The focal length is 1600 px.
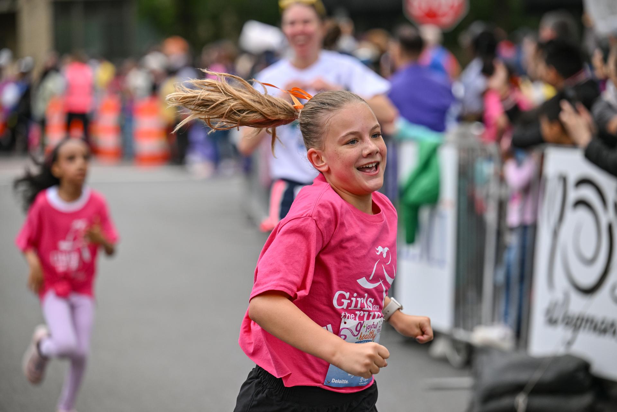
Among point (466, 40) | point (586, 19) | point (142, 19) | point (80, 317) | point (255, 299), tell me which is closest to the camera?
point (255, 299)

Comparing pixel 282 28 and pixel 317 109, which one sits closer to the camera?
pixel 317 109

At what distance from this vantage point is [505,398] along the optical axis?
28.9 ft

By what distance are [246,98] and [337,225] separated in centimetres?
58

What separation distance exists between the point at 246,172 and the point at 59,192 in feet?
44.1

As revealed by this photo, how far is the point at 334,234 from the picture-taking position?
4789 millimetres

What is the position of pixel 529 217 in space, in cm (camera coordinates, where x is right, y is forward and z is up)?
(149, 1080, -8)

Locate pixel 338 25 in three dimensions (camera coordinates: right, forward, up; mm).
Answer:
(274, 14539, 1643)

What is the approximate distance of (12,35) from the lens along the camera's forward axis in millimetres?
69062

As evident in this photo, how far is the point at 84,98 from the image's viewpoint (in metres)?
35.3

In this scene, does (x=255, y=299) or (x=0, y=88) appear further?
(x=0, y=88)

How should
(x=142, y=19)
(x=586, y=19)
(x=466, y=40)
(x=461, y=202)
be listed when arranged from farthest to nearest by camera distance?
(x=142, y=19)
(x=586, y=19)
(x=466, y=40)
(x=461, y=202)

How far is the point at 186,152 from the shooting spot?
113ft

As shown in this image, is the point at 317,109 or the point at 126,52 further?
the point at 126,52

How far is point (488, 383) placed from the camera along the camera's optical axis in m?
8.88

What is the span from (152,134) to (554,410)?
2655cm

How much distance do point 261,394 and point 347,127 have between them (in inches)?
35.3

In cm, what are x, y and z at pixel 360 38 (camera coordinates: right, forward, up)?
(94, 2875, 302)

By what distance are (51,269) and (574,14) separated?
2744 centimetres

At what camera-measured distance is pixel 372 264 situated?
194 inches

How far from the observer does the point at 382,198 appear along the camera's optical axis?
5.47 meters

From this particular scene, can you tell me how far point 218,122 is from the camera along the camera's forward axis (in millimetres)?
5141

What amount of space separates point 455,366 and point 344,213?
686 cm
